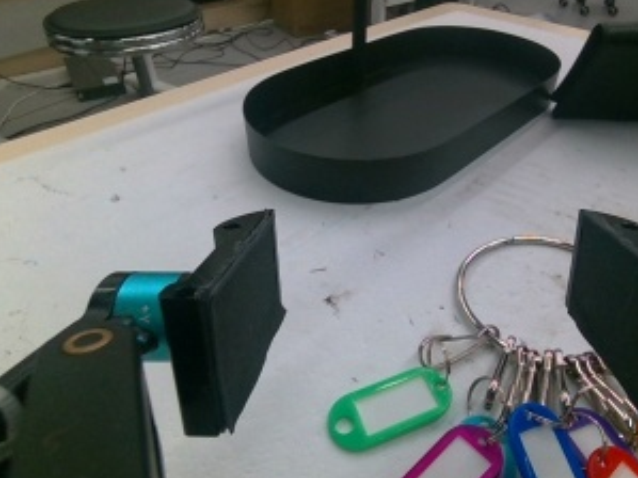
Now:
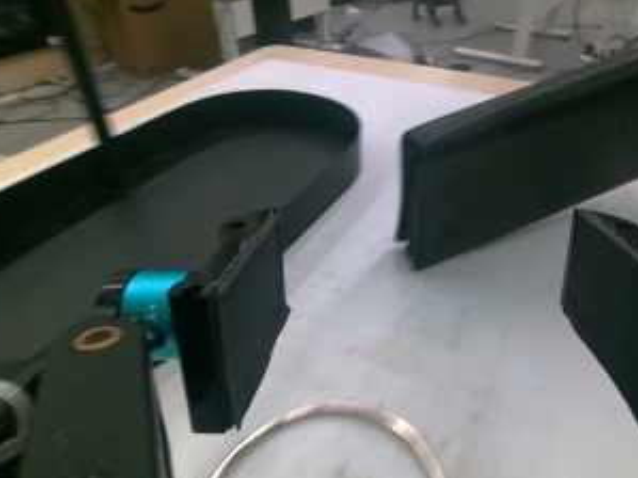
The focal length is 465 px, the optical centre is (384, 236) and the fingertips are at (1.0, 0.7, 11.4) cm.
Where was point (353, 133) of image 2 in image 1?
[545, 72]
